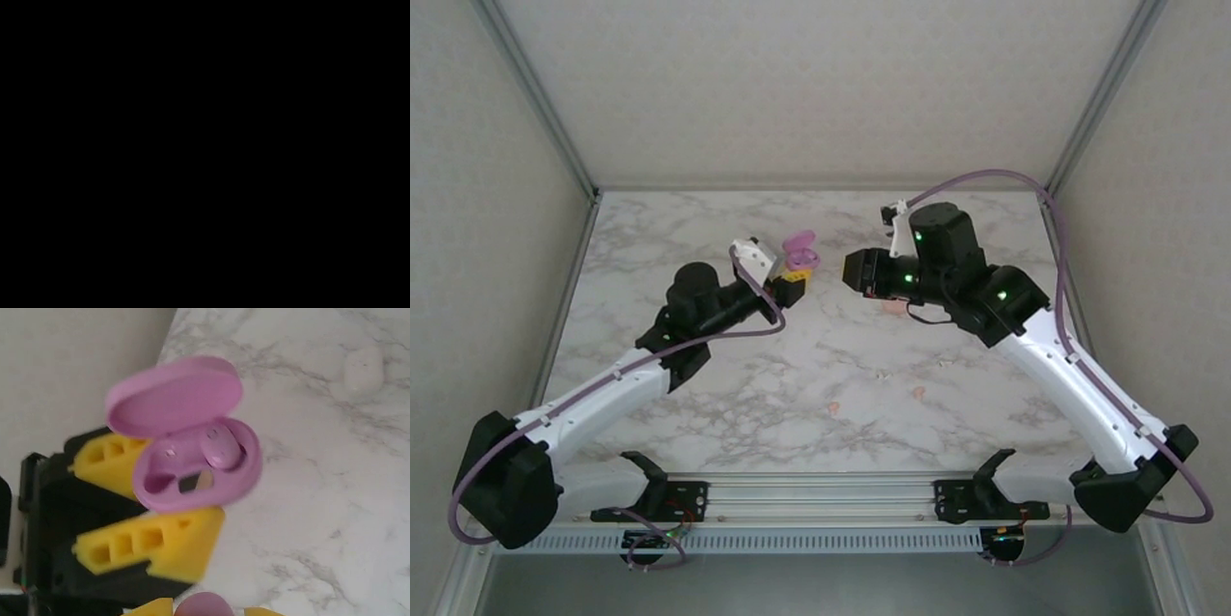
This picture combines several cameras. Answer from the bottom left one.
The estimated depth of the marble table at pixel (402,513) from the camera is 15.0 in.
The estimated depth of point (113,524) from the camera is 8.8 in.
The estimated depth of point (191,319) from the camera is 29.6 in.
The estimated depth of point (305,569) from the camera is 16.9 in.
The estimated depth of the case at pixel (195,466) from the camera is 6.5 in.
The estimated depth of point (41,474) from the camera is 7.7 in.
